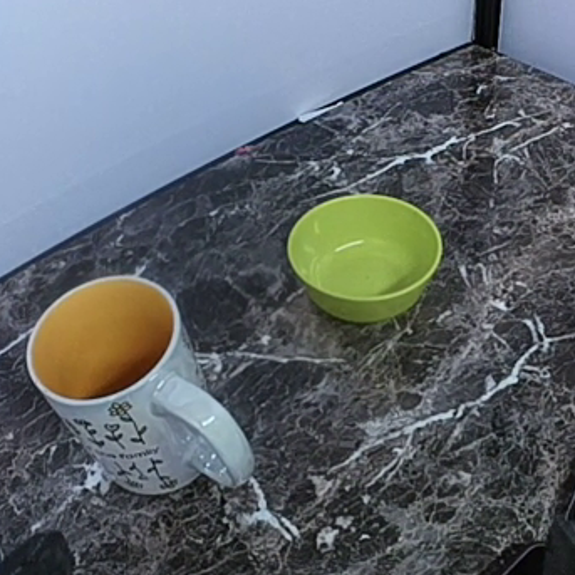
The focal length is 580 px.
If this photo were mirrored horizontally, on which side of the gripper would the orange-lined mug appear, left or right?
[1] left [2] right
[2]
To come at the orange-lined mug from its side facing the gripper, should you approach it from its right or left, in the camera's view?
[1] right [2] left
[1]
